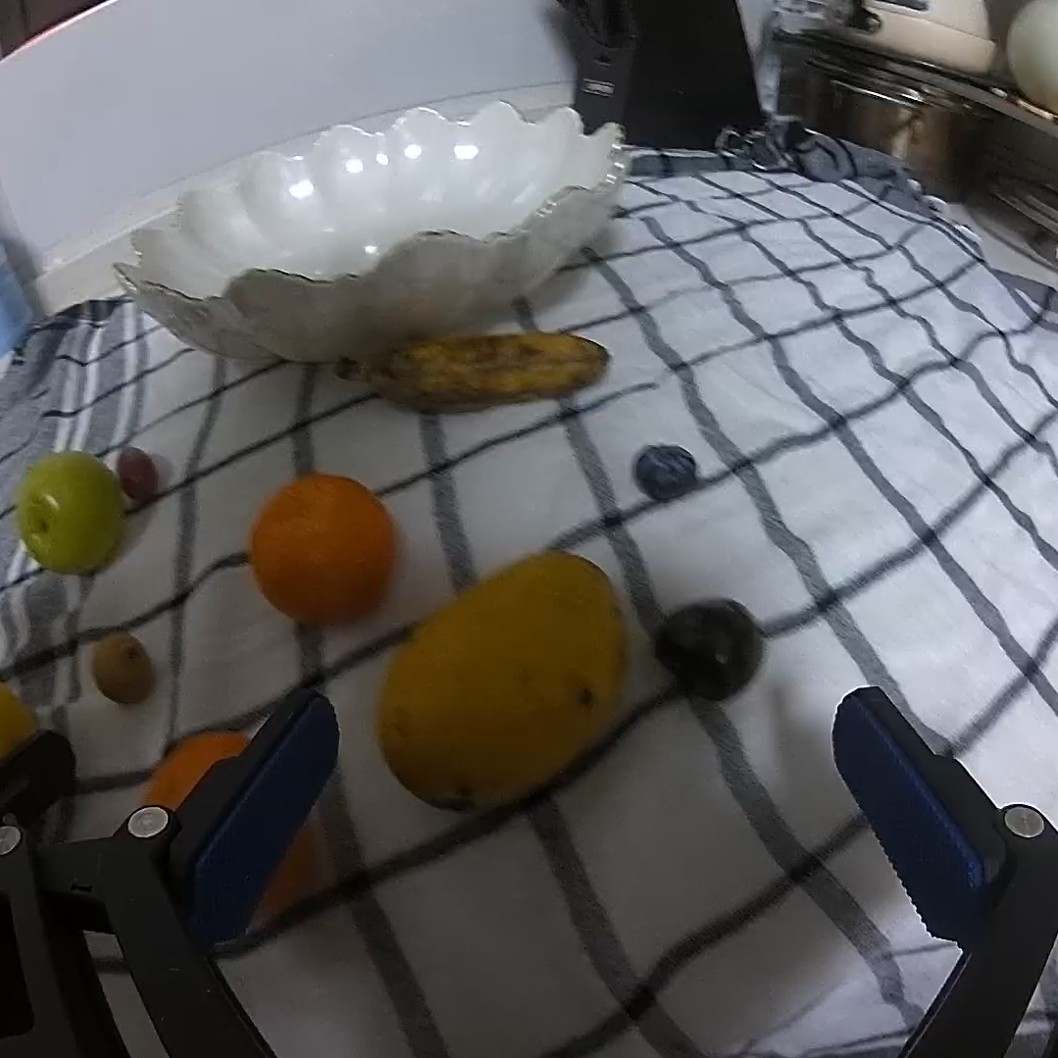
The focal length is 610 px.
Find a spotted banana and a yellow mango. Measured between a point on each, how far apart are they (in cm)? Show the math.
Spotted banana: pixel (483, 369), depth ~ 21.9 cm
Yellow mango: pixel (503, 676), depth ~ 12.7 cm
Difference in the image plane ~ 9.1 cm
Depth difference = 21.9 - 12.7 = 9.2 cm
Straight-line distance = sqrt(difference in the image plane**2 + depth difference**2) = sqrt(9.1**2 + 9.2**2) = 12.9 cm
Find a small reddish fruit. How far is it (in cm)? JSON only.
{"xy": [137, 470], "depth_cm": 20.4}
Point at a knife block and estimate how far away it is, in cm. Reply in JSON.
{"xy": [655, 38], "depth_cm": 35.6}
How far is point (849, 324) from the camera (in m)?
0.279
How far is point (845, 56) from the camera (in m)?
0.393
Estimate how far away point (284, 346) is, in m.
0.220
